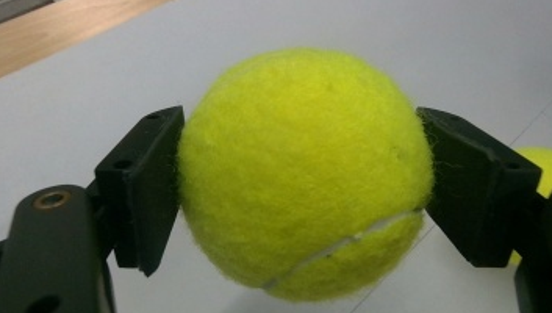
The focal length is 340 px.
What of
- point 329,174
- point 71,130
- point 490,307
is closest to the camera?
point 329,174

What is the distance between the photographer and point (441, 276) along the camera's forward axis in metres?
0.20

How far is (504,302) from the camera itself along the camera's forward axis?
0.634 ft

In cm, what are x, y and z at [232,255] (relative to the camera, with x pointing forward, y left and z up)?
(8.4, 1.1, -2.5)

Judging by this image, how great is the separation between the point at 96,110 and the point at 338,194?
237 millimetres

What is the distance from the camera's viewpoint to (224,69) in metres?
0.28

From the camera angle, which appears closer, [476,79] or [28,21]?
[476,79]

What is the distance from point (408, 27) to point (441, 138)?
0.857 feet

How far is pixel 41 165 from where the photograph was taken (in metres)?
0.23

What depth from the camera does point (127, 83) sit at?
0.27m

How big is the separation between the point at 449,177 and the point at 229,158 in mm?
60

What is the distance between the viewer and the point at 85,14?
0.35 metres

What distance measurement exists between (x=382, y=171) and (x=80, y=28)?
36.2 centimetres

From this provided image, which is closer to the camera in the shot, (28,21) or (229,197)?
(229,197)

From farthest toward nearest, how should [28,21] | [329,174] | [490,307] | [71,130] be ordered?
1. [28,21]
2. [71,130]
3. [490,307]
4. [329,174]

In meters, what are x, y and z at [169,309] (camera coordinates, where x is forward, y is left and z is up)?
(0.186, 0.059, -0.084)

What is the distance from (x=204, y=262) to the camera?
0.20m

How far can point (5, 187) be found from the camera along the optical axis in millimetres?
221

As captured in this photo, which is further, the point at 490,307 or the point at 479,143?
the point at 490,307

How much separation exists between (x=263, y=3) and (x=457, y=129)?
28.0cm

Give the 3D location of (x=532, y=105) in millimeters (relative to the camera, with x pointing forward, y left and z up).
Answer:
(273, -208, 41)

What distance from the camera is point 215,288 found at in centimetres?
19.2

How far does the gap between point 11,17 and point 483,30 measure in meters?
1.66
